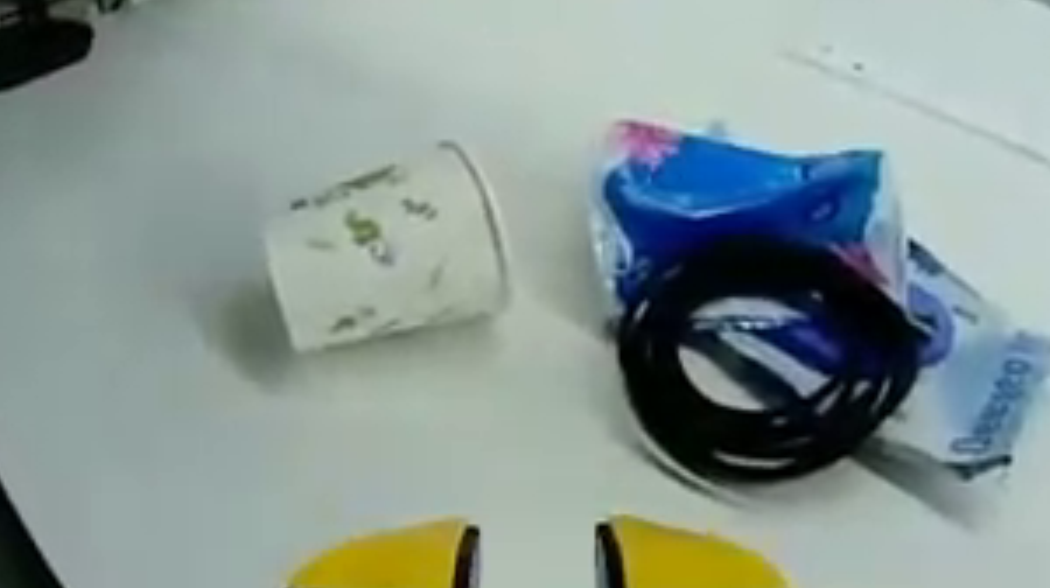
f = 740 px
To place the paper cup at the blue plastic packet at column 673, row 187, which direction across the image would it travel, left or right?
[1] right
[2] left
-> 1
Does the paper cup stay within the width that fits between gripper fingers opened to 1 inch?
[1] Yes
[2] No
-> 2
